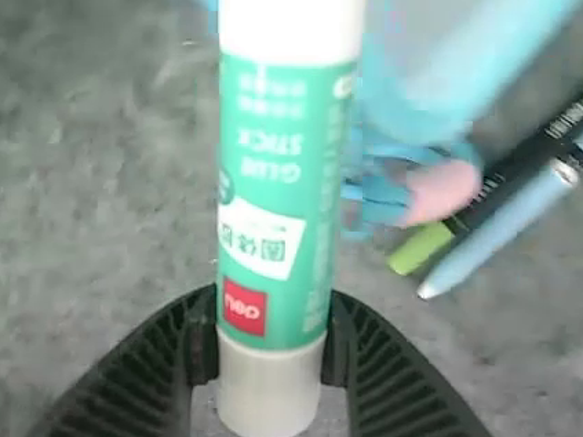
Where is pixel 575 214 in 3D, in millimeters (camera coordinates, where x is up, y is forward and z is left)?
(2, 242, -112)

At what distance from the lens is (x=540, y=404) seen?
26.0 cm

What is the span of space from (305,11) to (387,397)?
6.1 cm

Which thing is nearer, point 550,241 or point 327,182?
point 327,182

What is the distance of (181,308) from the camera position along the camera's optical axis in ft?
0.391

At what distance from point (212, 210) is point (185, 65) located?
5.3 centimetres

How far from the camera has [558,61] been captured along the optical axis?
8.98 inches

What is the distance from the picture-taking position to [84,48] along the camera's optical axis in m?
0.216

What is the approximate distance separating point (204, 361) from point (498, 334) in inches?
6.74

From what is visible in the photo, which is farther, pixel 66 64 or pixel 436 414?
pixel 66 64

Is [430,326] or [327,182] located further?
[430,326]

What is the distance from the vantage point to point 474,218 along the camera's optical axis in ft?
0.774

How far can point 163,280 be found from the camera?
0.238 meters

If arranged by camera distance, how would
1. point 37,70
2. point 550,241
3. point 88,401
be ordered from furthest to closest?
point 550,241, point 37,70, point 88,401

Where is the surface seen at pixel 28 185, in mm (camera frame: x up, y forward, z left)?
(12, 226, 94)

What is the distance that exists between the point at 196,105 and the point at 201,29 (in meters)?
0.026

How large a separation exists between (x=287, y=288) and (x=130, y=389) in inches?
1.18

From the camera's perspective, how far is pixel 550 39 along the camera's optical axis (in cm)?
22.6

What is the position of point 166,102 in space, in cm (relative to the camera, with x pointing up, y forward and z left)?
(4.1, 22.2, 4.4)

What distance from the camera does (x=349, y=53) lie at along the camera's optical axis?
3.63 inches

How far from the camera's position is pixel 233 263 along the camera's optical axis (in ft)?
0.358

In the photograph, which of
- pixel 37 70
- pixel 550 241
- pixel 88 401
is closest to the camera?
pixel 88 401

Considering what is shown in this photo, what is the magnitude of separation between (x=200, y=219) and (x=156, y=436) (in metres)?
0.149
